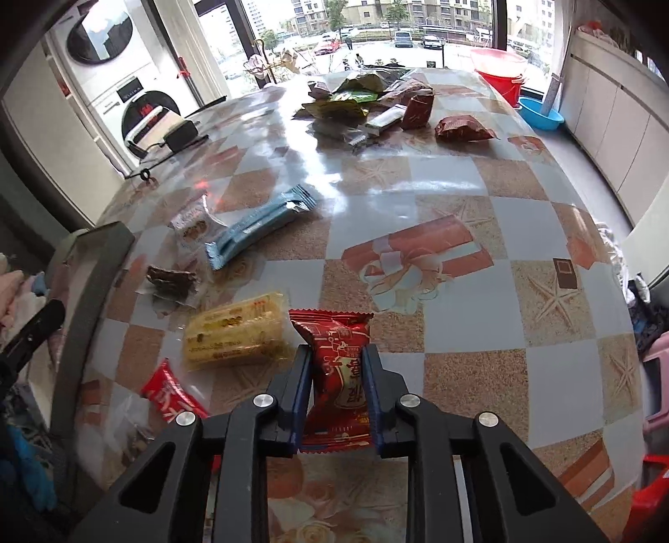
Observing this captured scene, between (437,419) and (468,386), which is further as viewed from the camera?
(468,386)

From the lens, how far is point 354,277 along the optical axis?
0.167m

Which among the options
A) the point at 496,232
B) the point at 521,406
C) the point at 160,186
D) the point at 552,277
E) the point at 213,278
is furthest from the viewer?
the point at 160,186

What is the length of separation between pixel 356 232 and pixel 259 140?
0.226 metres

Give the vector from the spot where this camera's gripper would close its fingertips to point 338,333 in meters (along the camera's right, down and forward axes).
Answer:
(0.000, -0.015, -0.015)

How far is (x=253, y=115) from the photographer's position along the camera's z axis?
1.195ft

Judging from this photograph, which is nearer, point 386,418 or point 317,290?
point 386,418

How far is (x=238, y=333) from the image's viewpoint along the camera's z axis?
0.148 metres

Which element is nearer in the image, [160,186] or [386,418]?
[386,418]

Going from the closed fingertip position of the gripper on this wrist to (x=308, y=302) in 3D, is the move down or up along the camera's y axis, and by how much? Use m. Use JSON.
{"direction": "up", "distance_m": 0.026}

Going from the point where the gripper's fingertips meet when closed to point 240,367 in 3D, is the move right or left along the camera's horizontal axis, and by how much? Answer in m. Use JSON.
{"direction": "left", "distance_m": 0.063}

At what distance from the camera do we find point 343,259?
0.175 m

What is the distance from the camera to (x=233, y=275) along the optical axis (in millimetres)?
189

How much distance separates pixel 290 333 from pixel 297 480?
3.57 inches

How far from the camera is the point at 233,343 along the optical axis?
0.145 m

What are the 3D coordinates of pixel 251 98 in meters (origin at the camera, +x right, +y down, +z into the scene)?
(-0.187, -0.407, 0.432)

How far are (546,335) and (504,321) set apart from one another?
3.2 centimetres

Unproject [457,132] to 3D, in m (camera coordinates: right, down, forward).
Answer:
(0.125, -0.160, 0.213)

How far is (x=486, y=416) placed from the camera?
0.215ft

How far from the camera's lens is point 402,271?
0.532 ft

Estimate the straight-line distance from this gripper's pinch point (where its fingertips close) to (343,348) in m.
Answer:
0.023

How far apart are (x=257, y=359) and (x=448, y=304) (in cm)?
12.1

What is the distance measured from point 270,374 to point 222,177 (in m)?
0.242

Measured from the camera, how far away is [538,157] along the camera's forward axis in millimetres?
193

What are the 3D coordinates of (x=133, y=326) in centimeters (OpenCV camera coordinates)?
(-19.5, 3.9, 18.9)

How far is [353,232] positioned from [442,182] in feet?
0.306

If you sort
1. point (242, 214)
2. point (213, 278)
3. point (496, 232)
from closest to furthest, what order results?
point (496, 232) → point (213, 278) → point (242, 214)
